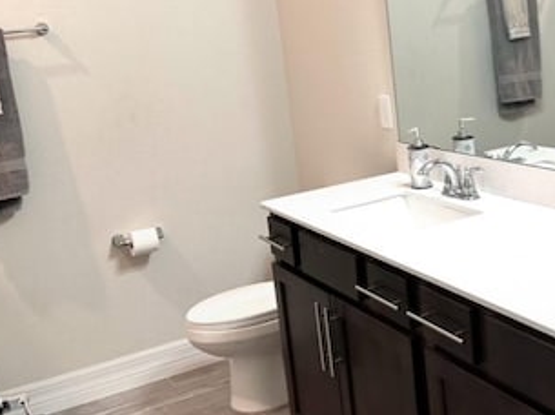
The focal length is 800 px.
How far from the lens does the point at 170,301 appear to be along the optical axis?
2.81 metres

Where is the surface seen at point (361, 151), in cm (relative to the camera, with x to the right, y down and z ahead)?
(28, -19, 266)

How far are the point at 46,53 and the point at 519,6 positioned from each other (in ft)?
5.00

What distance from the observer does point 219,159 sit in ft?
8.99

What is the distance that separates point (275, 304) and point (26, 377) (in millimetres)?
824

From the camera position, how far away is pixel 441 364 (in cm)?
166

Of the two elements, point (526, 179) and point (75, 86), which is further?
point (75, 86)

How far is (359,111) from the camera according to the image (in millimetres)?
2613

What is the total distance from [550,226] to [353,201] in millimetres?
634

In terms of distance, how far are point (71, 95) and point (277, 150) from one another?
705mm

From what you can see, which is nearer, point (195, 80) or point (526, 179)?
point (526, 179)

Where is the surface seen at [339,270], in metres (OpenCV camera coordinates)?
(0.16, 0.16, 2.01)

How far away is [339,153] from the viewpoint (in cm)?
271

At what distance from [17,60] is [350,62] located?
3.55ft

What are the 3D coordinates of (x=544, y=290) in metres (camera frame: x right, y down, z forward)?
(0.51, 0.16, 1.47)

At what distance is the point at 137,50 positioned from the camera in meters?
2.65

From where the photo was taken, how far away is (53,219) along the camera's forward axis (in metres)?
2.73

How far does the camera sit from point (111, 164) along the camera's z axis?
2.71 m

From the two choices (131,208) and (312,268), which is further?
(131,208)

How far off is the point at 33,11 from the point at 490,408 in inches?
74.8

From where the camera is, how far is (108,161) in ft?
8.90
